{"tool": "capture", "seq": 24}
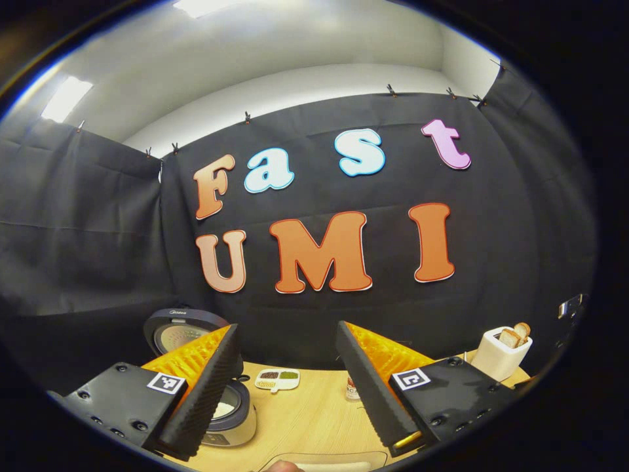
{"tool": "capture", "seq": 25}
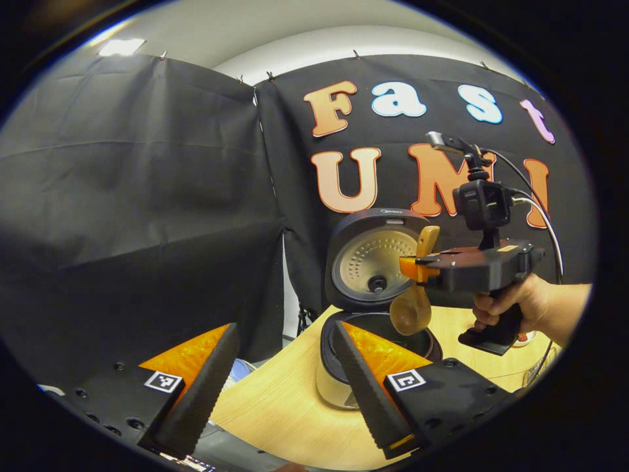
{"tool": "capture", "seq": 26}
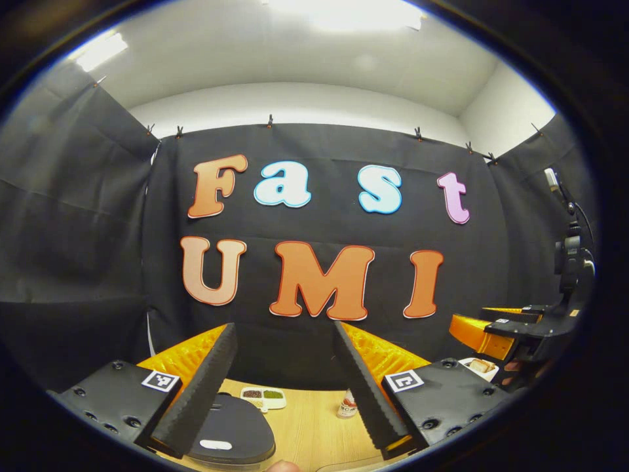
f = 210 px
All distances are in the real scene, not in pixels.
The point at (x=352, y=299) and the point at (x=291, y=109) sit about 1254 mm from each other.
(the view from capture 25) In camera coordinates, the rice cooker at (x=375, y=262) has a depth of 429 mm.
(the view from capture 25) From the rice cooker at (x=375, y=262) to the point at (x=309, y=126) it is 881 mm.
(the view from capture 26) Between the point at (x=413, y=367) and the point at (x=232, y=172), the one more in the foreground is the point at (x=413, y=367).
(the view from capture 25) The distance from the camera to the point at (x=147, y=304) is 459 mm.
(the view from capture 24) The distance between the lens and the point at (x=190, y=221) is 1012 mm.
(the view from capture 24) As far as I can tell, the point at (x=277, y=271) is 810 mm from the camera.
